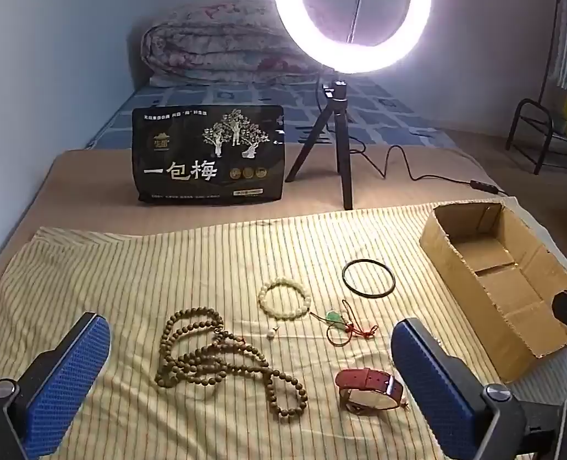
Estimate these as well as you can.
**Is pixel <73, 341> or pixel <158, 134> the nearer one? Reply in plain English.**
Closer: pixel <73, 341>

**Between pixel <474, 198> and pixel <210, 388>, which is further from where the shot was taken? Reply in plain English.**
The farther one is pixel <474, 198>.

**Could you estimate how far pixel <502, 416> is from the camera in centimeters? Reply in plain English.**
Roughly 5.6 cm from the viewpoint.

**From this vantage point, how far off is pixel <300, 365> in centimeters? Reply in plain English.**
Estimated at 31.7 cm.

